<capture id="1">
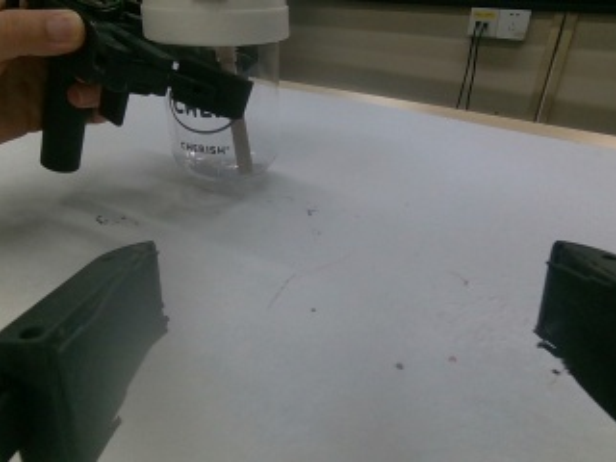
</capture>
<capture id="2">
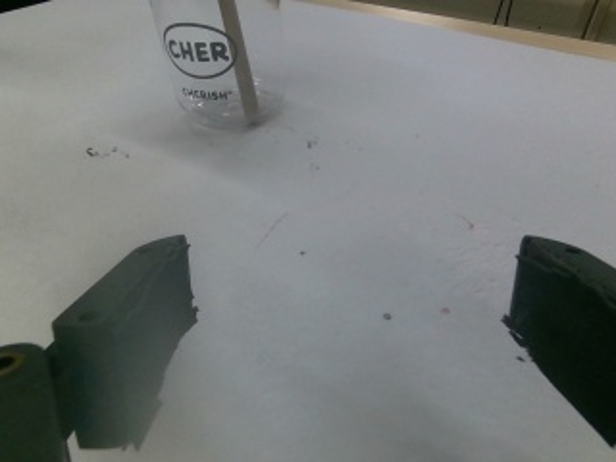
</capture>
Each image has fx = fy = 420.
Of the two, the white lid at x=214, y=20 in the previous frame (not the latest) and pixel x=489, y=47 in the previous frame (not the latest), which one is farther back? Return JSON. {"estimate": "pixel x=489, y=47 in the previous frame (not the latest)"}
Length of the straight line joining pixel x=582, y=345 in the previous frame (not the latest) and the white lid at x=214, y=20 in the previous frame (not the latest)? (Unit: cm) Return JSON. {"estimate_cm": 21.2}
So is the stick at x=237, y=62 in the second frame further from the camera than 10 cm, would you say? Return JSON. {"estimate": true}
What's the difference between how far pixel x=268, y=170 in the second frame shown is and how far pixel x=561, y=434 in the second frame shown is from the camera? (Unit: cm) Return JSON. {"estimate_cm": 10.4}
